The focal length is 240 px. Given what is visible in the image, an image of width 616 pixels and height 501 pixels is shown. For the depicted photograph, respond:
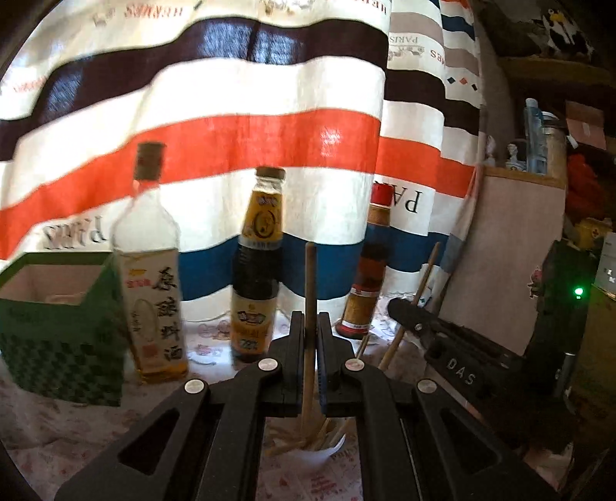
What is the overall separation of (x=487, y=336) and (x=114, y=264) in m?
0.536

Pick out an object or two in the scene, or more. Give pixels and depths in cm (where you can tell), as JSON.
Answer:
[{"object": "bench", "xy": [58, 431]}, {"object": "white cup", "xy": [319, 453], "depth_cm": 20.7}, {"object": "pale wooden chopstick", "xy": [310, 293]}]

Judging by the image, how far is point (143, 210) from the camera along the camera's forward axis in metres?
0.174

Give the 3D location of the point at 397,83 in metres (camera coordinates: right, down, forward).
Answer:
(0.144, -0.274, 0.278)

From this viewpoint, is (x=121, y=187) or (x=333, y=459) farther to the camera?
(x=333, y=459)

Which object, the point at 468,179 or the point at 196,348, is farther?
the point at 468,179

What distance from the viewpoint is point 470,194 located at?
33.3 centimetres

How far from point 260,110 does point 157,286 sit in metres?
0.209

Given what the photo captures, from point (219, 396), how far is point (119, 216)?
0.230m

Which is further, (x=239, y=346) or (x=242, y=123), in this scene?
(x=239, y=346)

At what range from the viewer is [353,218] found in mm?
245

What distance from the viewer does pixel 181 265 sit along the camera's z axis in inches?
9.37

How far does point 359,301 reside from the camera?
361 mm

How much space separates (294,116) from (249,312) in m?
0.229

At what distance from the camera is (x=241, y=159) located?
23.3cm

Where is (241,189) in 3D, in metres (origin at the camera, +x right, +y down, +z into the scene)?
(-0.071, -0.075, 0.245)

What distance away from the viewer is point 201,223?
234 millimetres

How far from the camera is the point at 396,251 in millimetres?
359
